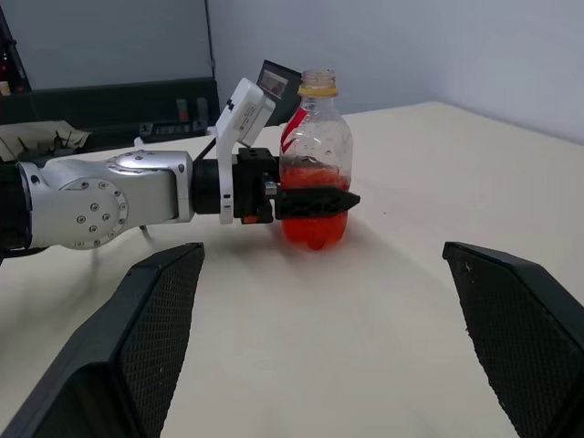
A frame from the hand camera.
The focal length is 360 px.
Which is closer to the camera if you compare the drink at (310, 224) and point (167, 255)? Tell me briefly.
Point (167, 255).
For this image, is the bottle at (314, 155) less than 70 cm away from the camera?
yep
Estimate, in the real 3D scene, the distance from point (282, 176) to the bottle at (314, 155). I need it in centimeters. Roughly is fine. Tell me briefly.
approx 4 cm
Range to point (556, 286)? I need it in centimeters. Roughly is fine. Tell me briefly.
Approximately 7 cm.
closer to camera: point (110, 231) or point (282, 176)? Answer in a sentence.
Point (110, 231) is in front.
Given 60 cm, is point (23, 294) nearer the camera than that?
yep
